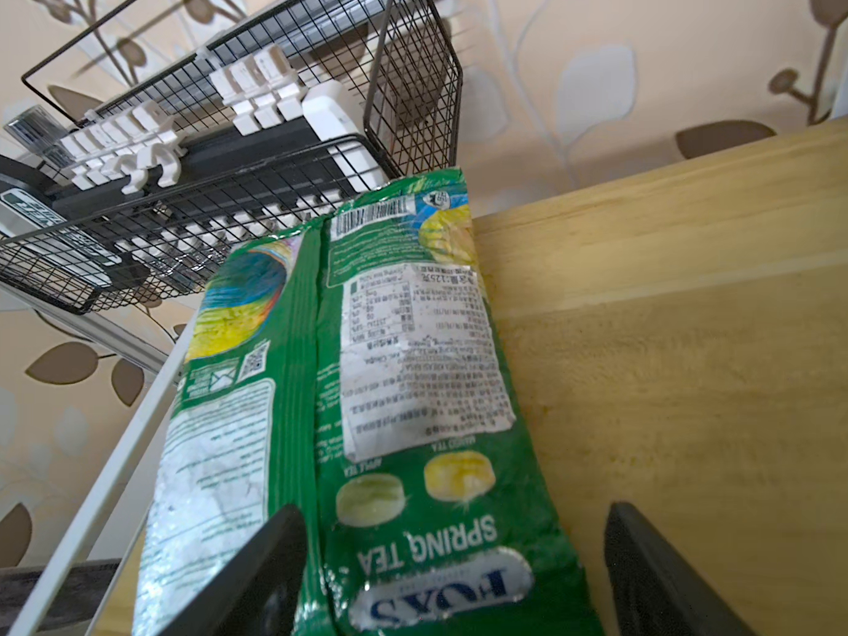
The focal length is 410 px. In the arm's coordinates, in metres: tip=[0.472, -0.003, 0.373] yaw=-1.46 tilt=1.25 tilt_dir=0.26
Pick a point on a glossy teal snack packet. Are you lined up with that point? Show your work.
Glossy teal snack packet: at (452, 569)
Spot straight below the gripper: (454, 529)
Gap right in the image ≈ -0.002 m
Gap up in the image ≈ -0.007 m
Image right, in the arm's axes = (cos(yaw), sin(yaw)) = (cos(-1.46), sin(-1.46)) = (0.111, -0.994)
Image up, in the arm's axes = (-sin(yaw), cos(yaw)) = (0.994, 0.111)
Move = gap right × image right + gap up × image up = -0.002 × (0.111, -0.994) + (-0.007) × (0.994, 0.111) = (-0.007, 0.001) m
Target = tip + move = (0.472, -0.003) + (-0.007, 0.001) = (0.465, -0.002) m
Distance to move = √((-0.007)² + 0.001²) = 0.007 m
Lined up (within 0.02 m)? 0.007 < 0.02, so yes
